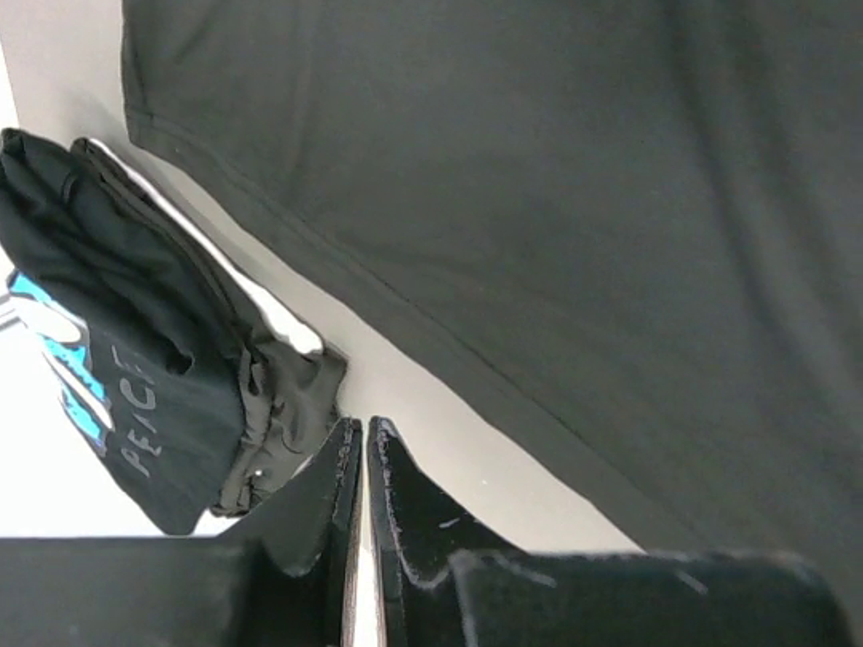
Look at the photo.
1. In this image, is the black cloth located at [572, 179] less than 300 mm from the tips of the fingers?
Yep
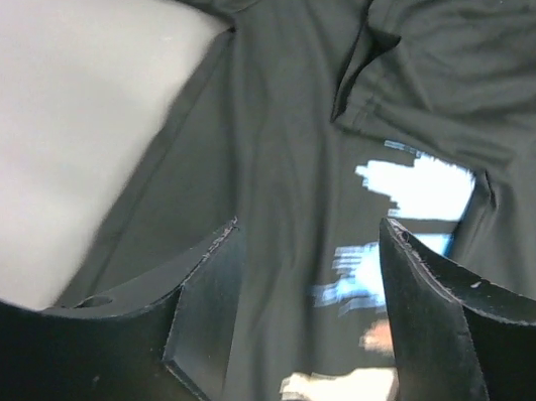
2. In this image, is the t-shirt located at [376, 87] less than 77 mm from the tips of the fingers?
Nope
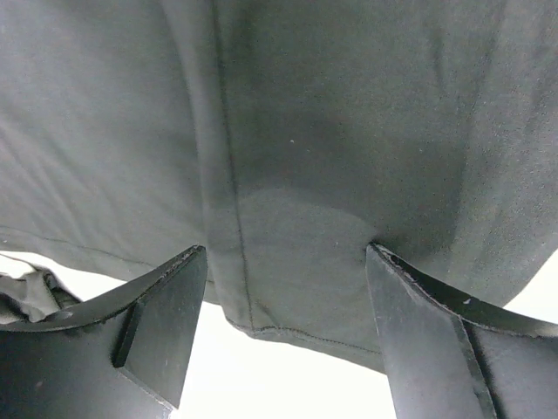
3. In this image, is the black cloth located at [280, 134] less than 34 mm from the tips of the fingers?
Nope
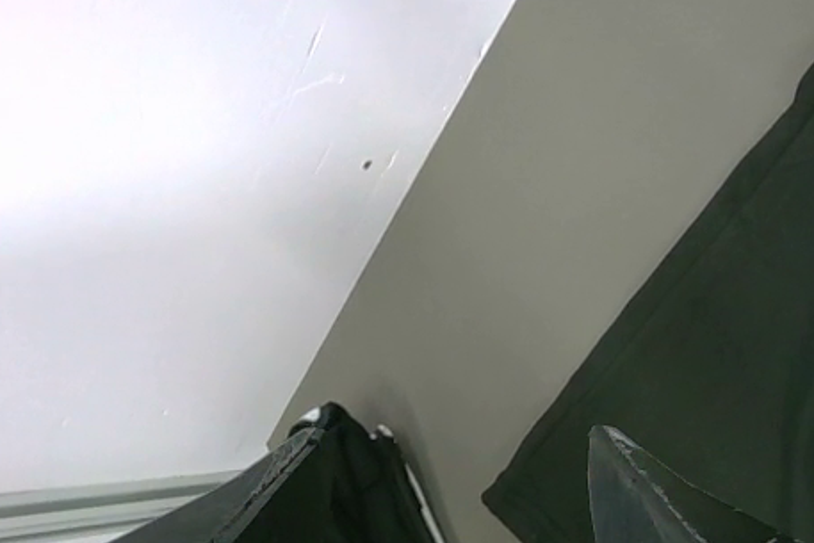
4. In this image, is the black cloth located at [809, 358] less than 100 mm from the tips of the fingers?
Nope
